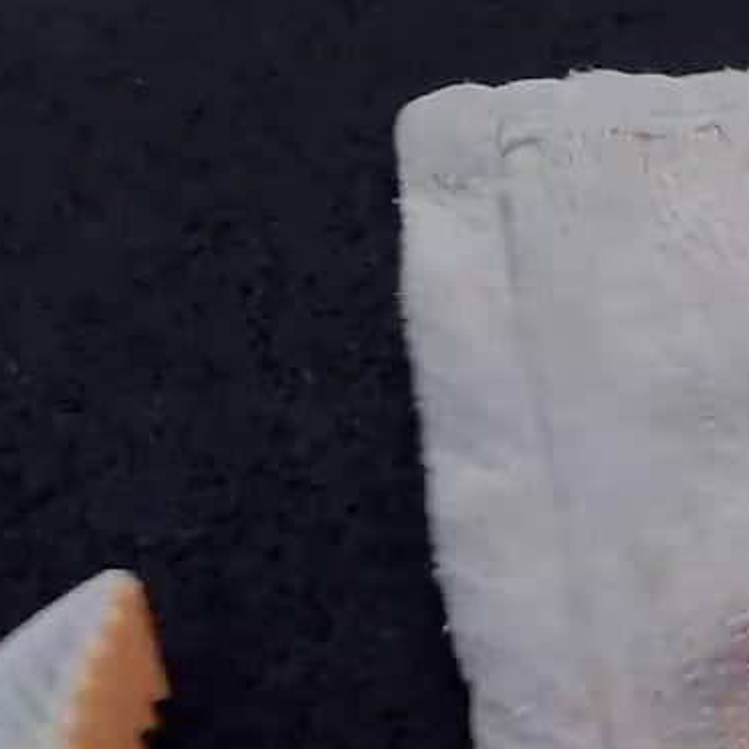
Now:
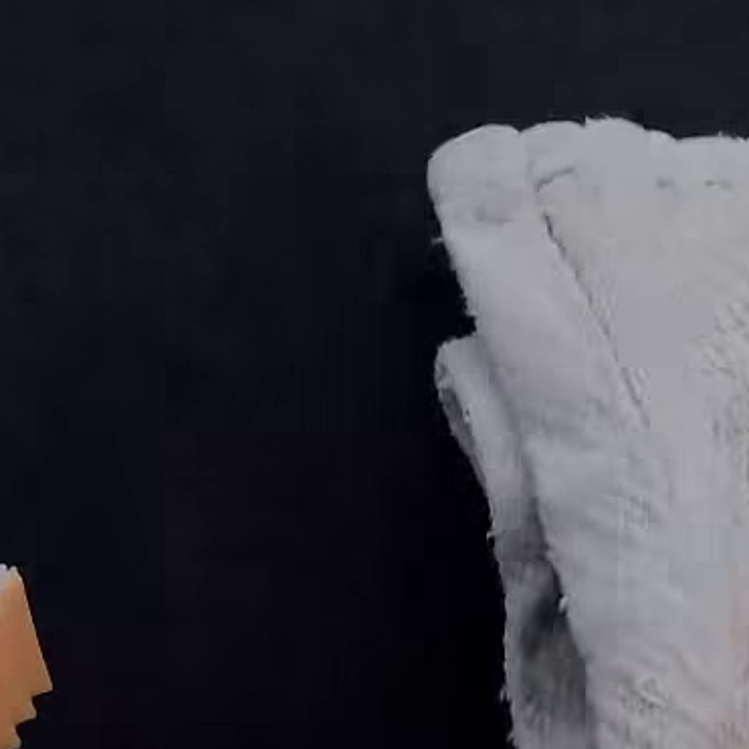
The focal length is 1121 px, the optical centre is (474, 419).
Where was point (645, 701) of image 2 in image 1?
moved
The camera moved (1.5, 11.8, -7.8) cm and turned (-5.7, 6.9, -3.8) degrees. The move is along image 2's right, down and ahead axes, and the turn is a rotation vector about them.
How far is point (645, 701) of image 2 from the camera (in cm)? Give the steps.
Match in image 1: it moved, so can't triangulate
Depth ≈ 11.6 cm
